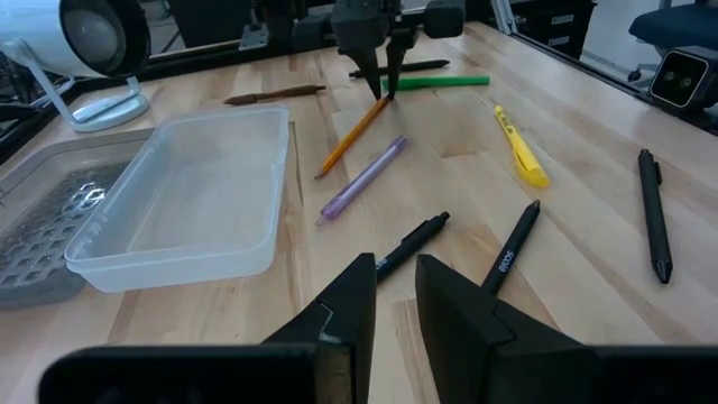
Query: Would the black pen @ (662, 262) sit on the right once the photo is rotated through 180 degrees?
[1] yes [2] no
Result: 2
Query: Going to the black pen @ (662, 262) after the green pen @ (410, 83), would the gripper head left or right?
[1] left [2] right
Result: 2
